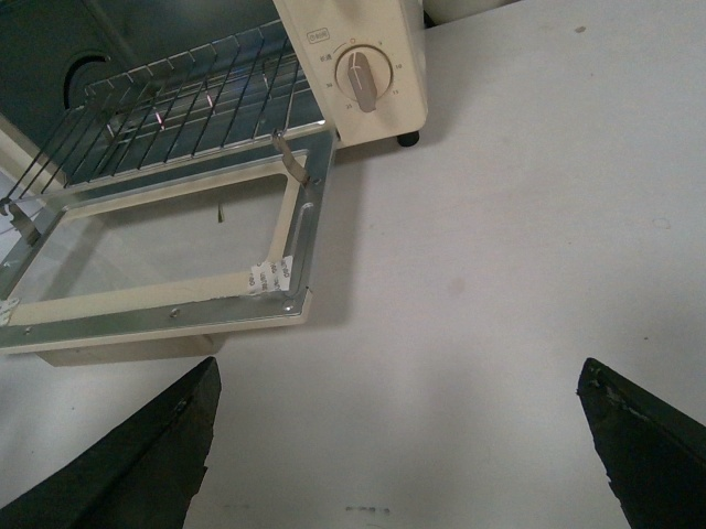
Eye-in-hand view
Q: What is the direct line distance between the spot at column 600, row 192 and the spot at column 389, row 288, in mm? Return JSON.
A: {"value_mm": 138}
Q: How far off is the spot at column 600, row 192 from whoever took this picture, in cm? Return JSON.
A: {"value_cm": 26.0}
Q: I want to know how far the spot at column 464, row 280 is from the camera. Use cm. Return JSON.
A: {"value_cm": 25.3}
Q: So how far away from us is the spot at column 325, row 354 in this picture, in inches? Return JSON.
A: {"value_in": 9.9}
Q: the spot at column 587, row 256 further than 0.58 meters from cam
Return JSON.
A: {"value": false}
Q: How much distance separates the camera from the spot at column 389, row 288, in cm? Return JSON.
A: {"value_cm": 26.6}
